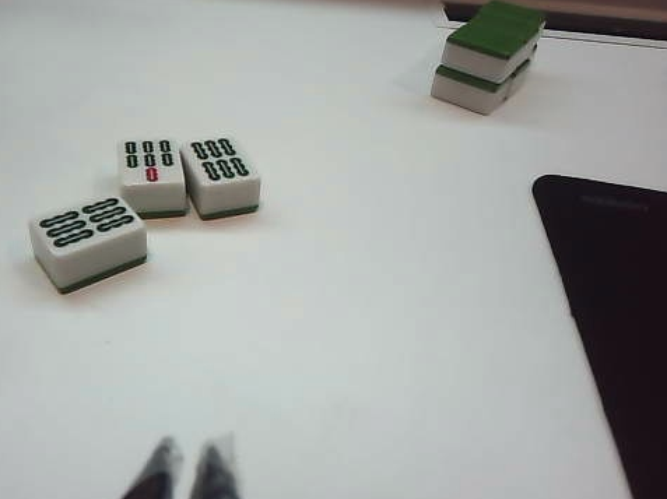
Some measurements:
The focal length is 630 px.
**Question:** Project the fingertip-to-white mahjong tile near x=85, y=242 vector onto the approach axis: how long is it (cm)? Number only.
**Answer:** 17.3

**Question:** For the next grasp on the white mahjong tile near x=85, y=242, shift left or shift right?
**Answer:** left

